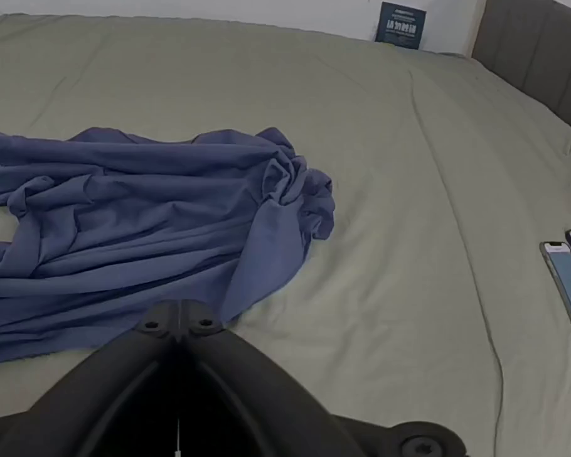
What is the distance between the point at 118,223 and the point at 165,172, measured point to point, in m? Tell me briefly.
The distance from the point at 118,223 to the point at 165,172 is 0.090 meters.
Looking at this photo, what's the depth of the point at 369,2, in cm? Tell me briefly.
Along the camera's viewing axis, the point at 369,2 is 102.2 centimeters out.
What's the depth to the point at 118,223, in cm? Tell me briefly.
The point at 118,223 is at a depth of 32.8 centimeters.
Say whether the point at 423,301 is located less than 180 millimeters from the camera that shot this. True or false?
false
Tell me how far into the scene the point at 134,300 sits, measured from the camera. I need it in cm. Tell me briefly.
The point at 134,300 lies at roughly 28.0 centimeters from the camera.
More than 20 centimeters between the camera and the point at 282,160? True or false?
true
